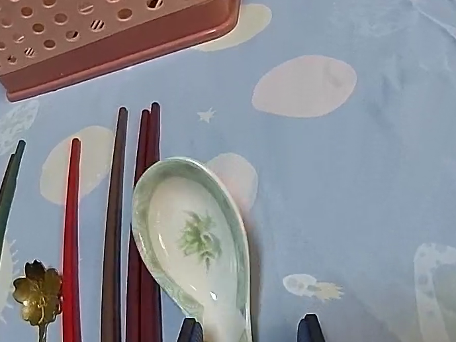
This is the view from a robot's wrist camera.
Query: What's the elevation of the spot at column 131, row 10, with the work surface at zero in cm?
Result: 3
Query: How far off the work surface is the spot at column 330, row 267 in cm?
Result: 0
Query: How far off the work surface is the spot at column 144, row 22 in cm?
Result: 2
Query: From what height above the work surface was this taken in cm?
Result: 13
